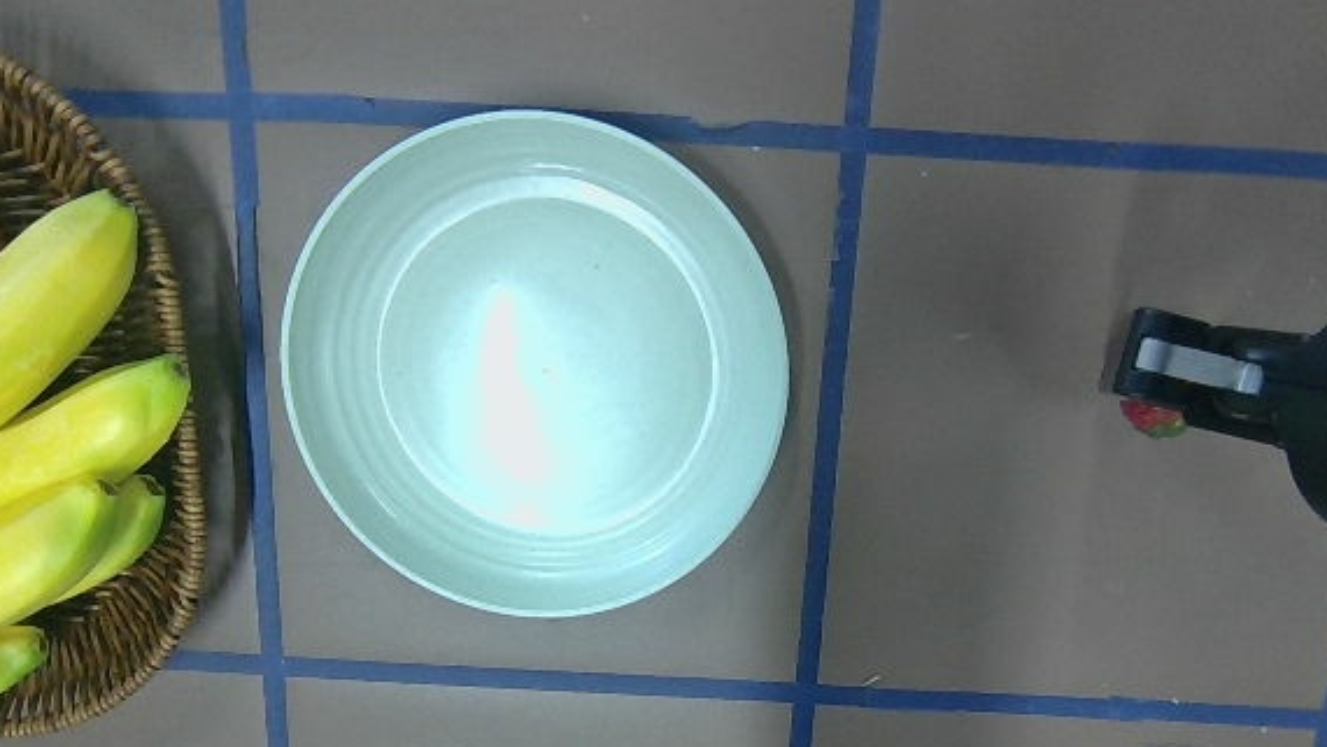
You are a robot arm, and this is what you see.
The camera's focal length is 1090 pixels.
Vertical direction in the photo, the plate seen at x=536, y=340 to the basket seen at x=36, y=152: up.
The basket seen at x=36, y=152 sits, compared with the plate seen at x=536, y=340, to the left in the photo.
